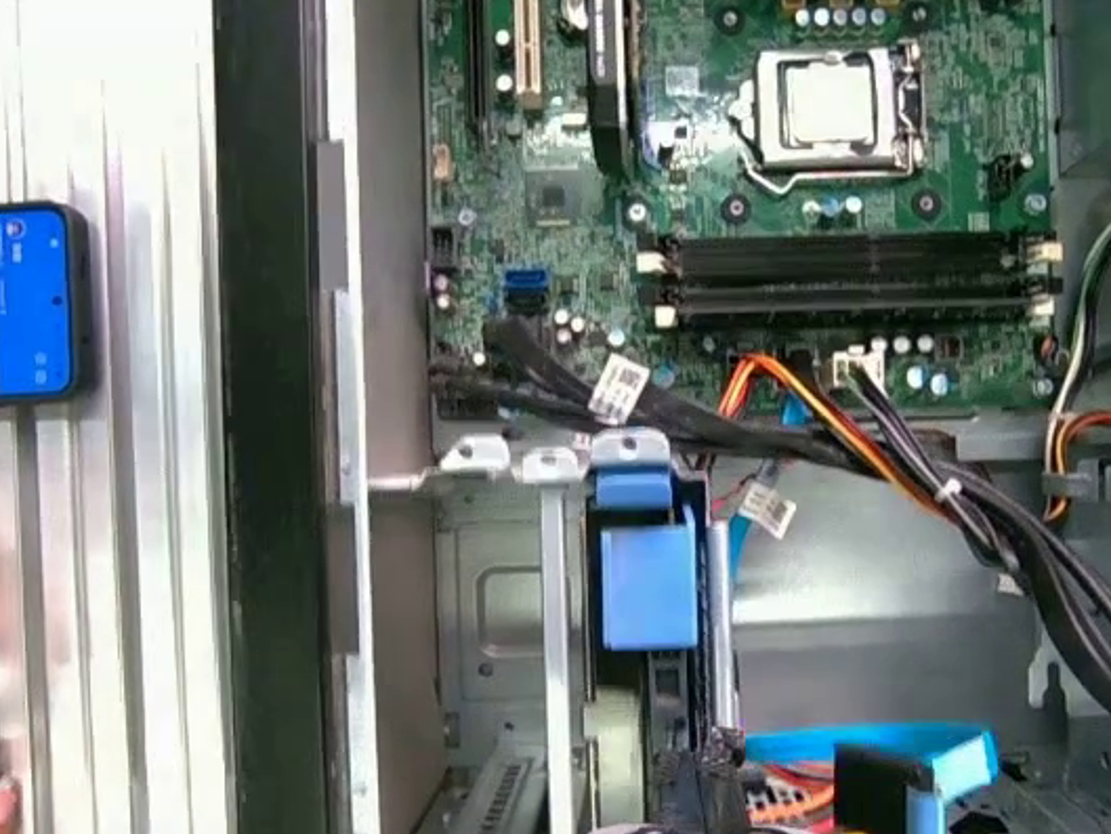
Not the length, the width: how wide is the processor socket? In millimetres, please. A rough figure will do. 49
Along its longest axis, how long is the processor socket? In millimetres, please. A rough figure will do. 75
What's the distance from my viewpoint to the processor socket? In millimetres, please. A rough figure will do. 320
